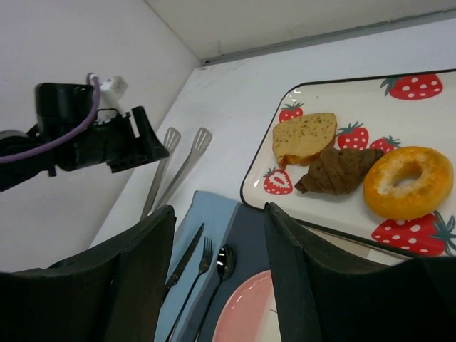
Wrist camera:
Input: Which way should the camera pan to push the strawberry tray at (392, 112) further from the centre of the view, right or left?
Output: left
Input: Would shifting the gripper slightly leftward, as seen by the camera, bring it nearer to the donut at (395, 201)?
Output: no
